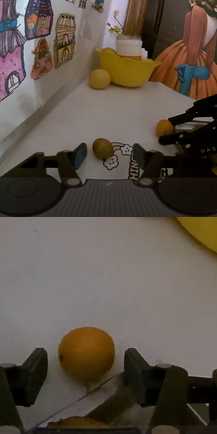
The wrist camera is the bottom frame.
- What's the depth to the orange at x=86, y=353 (cm)?
= 15.7
- Report the depth value at the metal tray at x=109, y=388. (Unit: cm)
= 17.0
- What distance separates the surface at x=50, y=330 from the camera (cm)?
= 19.1
- how far the metal tray at x=109, y=388 from the orange at x=86, y=353
(Unit: cm)
= 3.0
- Who is nearer to the camera, the surface at x=182, y=261 or the surface at x=207, y=319?
= surface at x=207, y=319
